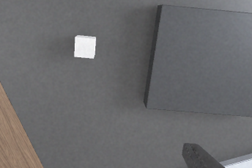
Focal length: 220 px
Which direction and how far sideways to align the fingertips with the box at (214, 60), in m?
right: 0.151 metres
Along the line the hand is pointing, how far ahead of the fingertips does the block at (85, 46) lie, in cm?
18.8 centimetres
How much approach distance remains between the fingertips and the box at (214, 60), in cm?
18.3 centimetres
